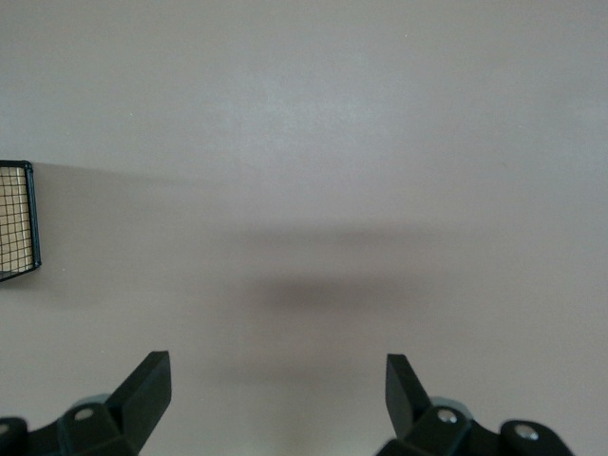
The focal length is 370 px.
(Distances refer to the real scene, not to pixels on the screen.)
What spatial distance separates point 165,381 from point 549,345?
603mm

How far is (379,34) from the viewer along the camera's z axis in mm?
487

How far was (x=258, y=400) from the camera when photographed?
22.69 inches

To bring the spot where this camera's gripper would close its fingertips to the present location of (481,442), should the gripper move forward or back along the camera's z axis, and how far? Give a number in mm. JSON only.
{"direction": "back", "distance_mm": 63}

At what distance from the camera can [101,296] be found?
21.77 inches

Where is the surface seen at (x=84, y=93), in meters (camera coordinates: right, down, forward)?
(-0.308, -0.189, 0.505)

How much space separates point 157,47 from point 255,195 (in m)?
0.238

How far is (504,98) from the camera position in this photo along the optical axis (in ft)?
1.634

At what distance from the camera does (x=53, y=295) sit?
0.554 metres

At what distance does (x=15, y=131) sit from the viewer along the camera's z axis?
51.5 centimetres

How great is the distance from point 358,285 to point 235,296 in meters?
0.184

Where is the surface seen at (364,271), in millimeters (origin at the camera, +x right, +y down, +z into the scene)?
(85, 61, 540)

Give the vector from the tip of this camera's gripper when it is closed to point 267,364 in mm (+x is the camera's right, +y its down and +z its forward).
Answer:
(-49, 148, 402)

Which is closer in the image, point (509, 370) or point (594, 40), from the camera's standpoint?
point (594, 40)

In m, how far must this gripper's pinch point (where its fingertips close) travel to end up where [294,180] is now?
0.379

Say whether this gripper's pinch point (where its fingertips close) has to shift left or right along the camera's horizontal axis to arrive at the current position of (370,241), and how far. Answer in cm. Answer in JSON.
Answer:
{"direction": "right", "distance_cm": 10.4}

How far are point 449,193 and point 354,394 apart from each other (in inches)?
13.35

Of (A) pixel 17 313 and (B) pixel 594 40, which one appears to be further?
(A) pixel 17 313

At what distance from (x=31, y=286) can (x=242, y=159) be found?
0.377 m

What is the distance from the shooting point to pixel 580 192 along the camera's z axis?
517 millimetres

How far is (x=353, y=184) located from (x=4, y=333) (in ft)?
1.910

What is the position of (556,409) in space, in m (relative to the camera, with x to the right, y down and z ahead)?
(0.392, 0.283, 0.571)

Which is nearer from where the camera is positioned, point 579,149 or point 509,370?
point 579,149

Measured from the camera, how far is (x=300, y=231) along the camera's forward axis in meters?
0.532

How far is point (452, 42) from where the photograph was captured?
48.7 cm
